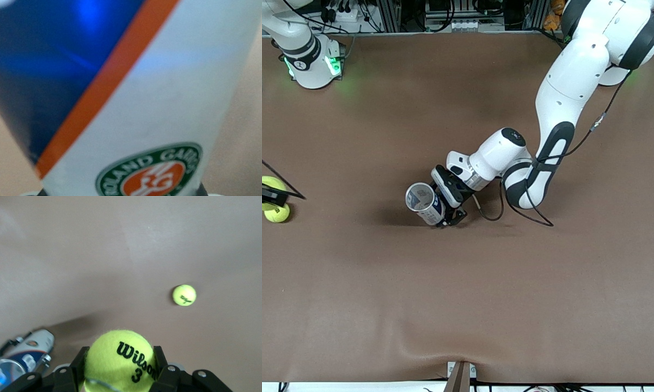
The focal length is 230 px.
depth at the can at column 130, row 76 (m) = 0.05
left-right and up-down from the tool axis to the can at column 130, row 76 (m; count right and down as positive) = [+0.01, -0.08]
